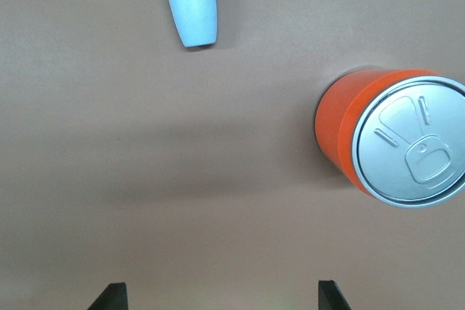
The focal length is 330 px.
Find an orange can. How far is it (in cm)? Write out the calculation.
Location: (405, 132)
Edge pixels: (400, 206), (403, 69)
Apparent size = √((403 - 400)² + (206 - 69)²) = 137 px
Real size ≈ 17.3 cm
Depth = focal length × real size / apparent size = 330 × 17.3 / 137 = 41.7 cm
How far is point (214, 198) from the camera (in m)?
0.64
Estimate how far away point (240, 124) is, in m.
0.59
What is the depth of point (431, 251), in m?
0.65
